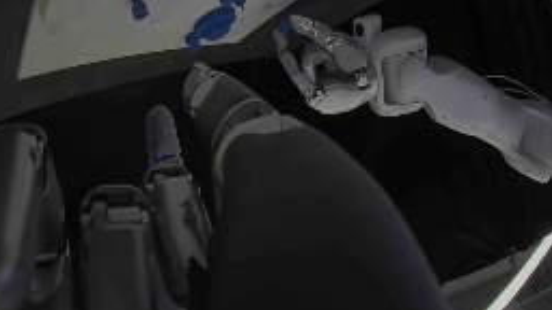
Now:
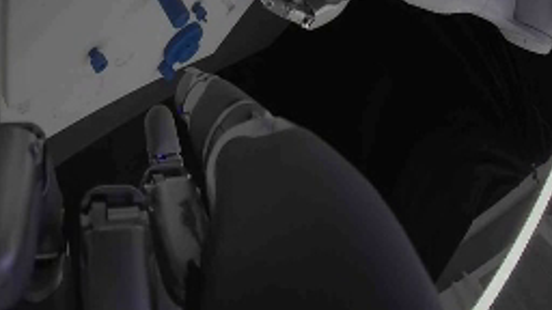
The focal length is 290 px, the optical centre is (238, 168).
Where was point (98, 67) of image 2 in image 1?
[137, 15]
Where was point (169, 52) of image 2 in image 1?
[199, 27]
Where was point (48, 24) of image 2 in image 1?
out of view
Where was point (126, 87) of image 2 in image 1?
[152, 45]
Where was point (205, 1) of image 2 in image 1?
out of view
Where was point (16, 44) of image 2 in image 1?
out of view
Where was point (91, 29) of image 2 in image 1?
out of view
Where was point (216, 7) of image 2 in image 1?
out of view
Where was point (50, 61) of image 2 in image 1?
out of view
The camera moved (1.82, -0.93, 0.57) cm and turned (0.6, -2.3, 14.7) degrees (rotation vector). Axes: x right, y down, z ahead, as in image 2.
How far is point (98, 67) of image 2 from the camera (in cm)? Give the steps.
In image 1: (137, 15)
Lens distortion: too large to triangulate
Depth ≈ 22.0 cm
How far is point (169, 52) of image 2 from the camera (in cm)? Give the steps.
In image 1: (199, 27)
Lens distortion: too large to triangulate
Depth ≈ 35.7 cm
